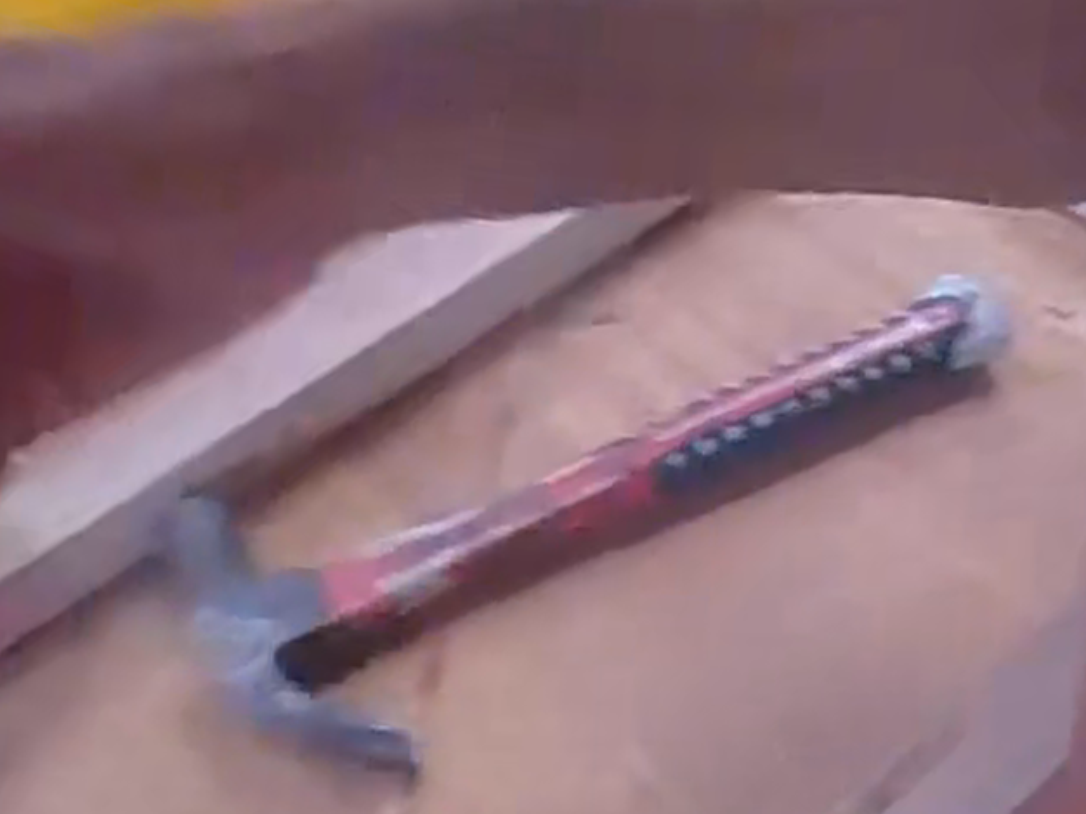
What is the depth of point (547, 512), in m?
0.508
